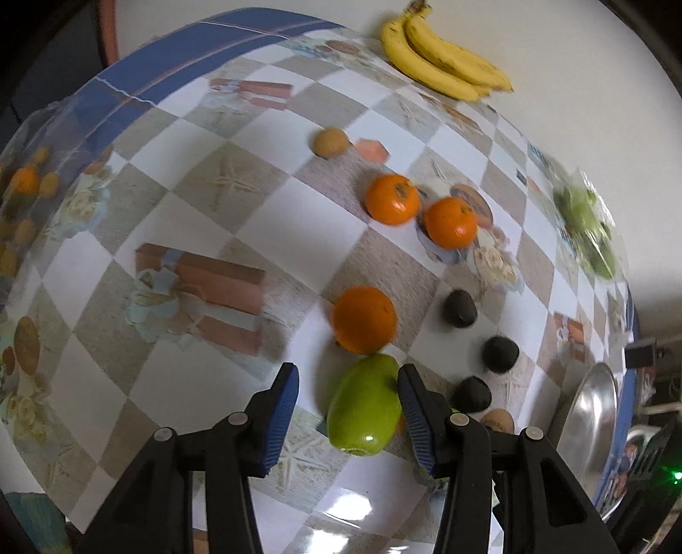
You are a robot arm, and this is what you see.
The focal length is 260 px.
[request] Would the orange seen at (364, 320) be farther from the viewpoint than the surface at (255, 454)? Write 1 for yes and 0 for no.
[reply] 1
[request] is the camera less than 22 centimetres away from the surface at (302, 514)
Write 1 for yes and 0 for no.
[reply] 1
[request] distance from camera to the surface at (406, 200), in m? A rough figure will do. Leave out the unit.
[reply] 0.16
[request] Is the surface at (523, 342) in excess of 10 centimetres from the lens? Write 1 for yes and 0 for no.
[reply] 1
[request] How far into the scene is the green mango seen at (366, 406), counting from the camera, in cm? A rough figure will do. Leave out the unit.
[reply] 12
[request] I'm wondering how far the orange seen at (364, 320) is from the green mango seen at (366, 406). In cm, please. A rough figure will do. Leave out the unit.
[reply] 4
